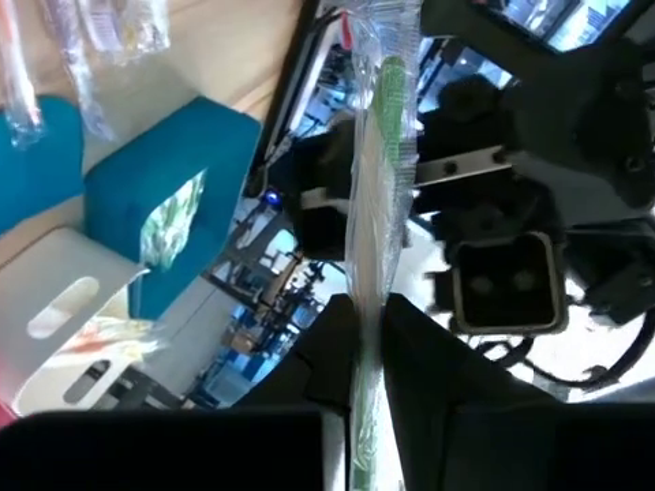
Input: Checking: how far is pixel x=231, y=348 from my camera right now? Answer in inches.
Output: 158.2 in.
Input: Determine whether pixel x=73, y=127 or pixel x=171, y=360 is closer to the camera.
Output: Pixel x=73, y=127.
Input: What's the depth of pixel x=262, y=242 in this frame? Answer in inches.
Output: 144.5 in.
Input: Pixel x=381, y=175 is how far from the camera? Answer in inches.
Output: 4.0 in.
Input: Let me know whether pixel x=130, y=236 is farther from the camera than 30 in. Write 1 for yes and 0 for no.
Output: 0
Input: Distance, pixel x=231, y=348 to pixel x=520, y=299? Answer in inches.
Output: 158.8 in.
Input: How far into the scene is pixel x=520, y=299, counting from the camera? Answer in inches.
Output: 7.9 in.
